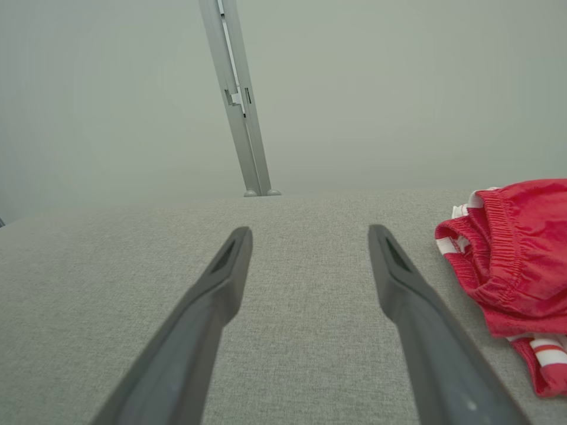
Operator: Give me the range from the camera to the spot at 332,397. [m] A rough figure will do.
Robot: 0.19
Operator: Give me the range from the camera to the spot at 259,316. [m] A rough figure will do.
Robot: 0.26
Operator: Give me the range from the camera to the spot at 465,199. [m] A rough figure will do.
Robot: 0.38
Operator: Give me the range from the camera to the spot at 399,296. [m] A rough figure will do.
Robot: 0.08
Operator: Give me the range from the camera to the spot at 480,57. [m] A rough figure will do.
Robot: 0.55
